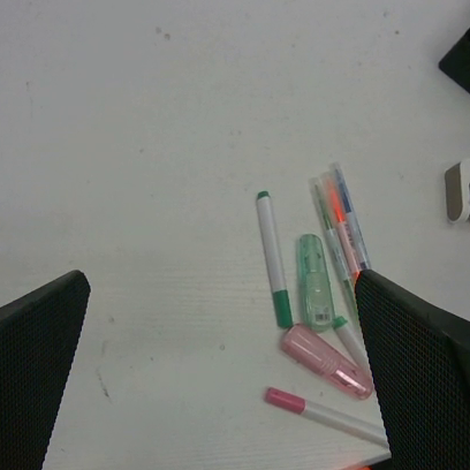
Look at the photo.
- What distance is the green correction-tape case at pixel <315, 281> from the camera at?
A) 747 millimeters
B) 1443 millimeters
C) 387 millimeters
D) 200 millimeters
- C)
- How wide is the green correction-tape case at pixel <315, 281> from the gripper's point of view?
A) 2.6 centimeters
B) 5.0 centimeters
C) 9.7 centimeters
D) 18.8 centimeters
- A)
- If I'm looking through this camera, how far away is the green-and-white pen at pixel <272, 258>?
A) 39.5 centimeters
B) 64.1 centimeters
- A)
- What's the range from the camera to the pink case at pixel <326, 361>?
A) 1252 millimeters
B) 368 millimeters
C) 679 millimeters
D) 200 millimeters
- B)
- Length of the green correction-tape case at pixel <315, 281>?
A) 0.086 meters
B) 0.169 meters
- A)
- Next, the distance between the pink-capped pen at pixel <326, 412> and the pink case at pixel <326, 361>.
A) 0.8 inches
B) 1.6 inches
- B)
